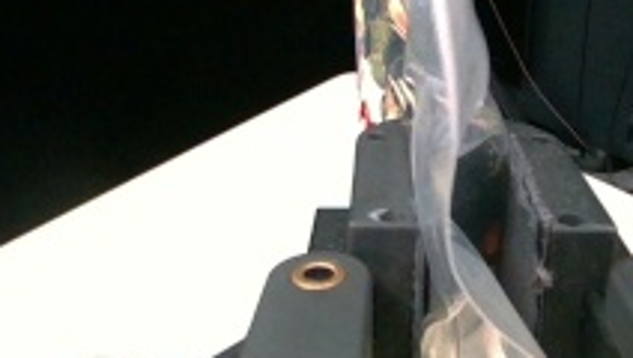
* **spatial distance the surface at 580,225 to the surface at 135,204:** 19.0 in.
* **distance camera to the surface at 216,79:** 45.7 in.
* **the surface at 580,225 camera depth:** 2.8 in.
